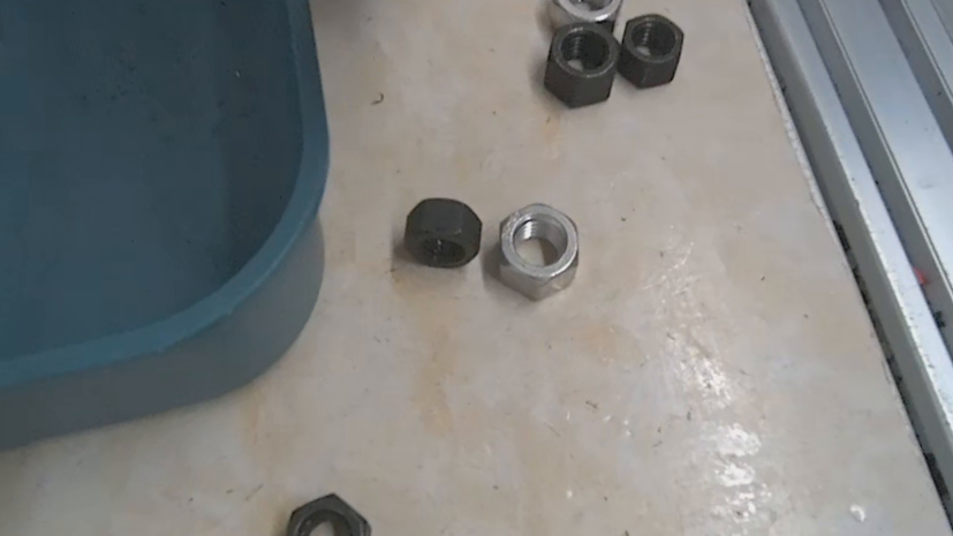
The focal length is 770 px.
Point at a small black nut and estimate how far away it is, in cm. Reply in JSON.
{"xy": [583, 47], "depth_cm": 26.5}
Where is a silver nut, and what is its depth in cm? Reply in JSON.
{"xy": [537, 249], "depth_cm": 24.2}
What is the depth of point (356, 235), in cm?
24.2
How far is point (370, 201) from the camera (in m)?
0.25
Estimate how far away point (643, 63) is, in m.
0.26
